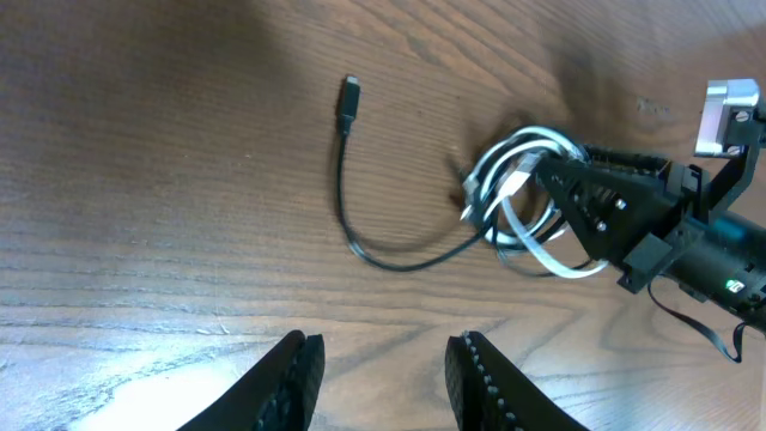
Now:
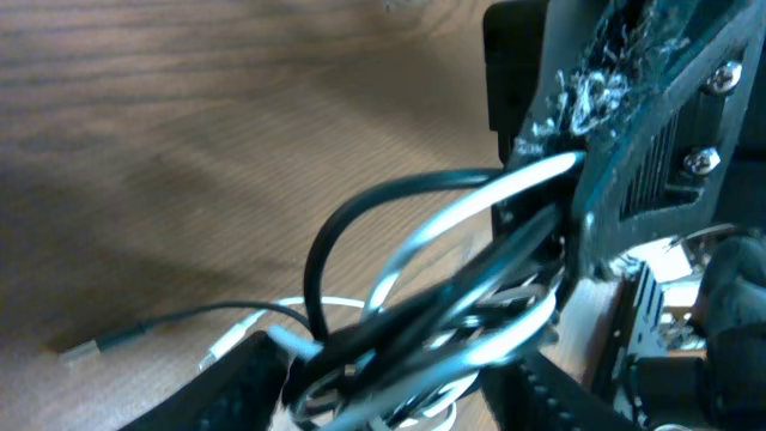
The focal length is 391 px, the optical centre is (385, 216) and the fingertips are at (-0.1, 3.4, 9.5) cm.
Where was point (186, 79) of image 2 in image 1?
[500, 63]
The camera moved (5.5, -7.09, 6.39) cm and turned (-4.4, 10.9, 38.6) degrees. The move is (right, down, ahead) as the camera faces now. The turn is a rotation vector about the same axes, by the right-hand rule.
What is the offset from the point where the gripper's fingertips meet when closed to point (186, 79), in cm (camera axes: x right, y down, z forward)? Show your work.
Same point in image 1: (500, 63)
Lens distortion: small
Corrected for the turn = (500, 63) rotated by (4.4, -10.9, -38.6) degrees = (299, 16)
Shift in x = 299 - 186 = 113 px
Pixels from centre = 299 - 385 = -86 px
Depth = (focal length * move right - pixels from centre * move ahead) / shift = (391 * 5.5 - (-86) * 6.39) / 113 = (2150.5 - (-549.54)) / 113 = 2700.04 / 113 = 23.9 cm
Right of the camera ≈ -12.4 cm
Down from the camera ≈ -8.5 cm
From the fingertips = (right, down, depth) - fingertips = (-12.4, -8.5, 23.9) - (-0.1, 3.4, 9.5) = (-12.3, -11.9, 14.4) cm
Between the fingers? no
